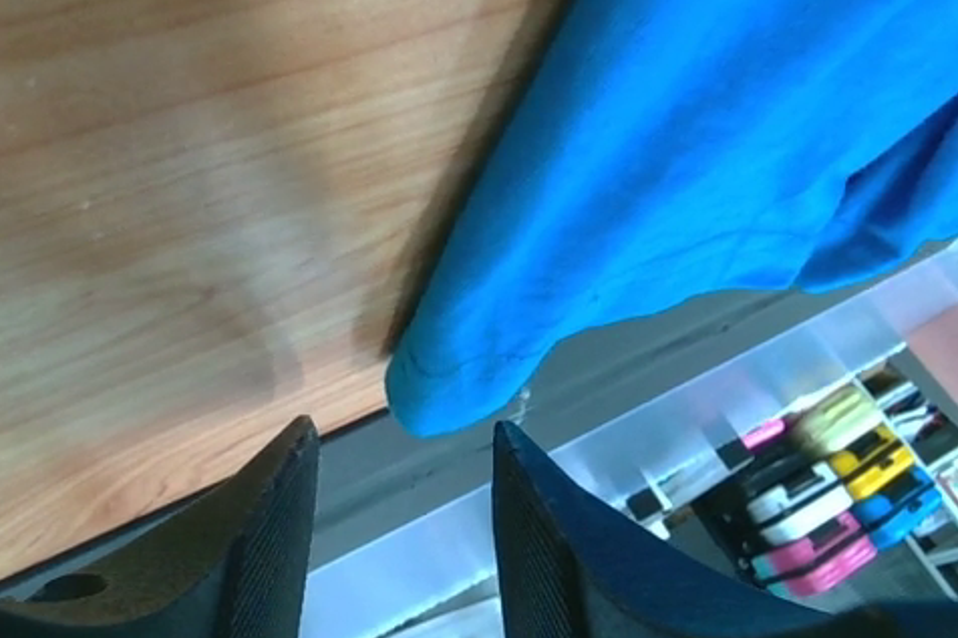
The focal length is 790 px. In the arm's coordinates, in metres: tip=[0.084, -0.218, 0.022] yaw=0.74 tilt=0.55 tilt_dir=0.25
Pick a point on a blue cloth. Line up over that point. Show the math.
Blue cloth: at (781, 95)
Where the gripper would land: (357, 354)
Error right in the picture ≈ 0.067 m
Error up in the picture ≈ 0.054 m
Picture right, in the arm's axes = (cos(yaw), sin(yaw)) = (cos(0.74), sin(0.74)) = (0.738, 0.674)
Picture up, in the arm's axes = (-sin(yaw), cos(yaw)) = (-0.674, 0.738)
Move = error right × picture right + error up × picture up = 0.067 × (0.738, 0.674) + 0.054 × (-0.674, 0.738) = (0.013, 0.085) m
Goal = tip + move = (0.084, -0.218) + (0.013, 0.085) = (0.097, -0.133) m
Length of the move = √(0.013² + 0.085²) = 0.086 m
Lined up before the move (within 0.02 m)? 0.086 ≥ 0.02, so no
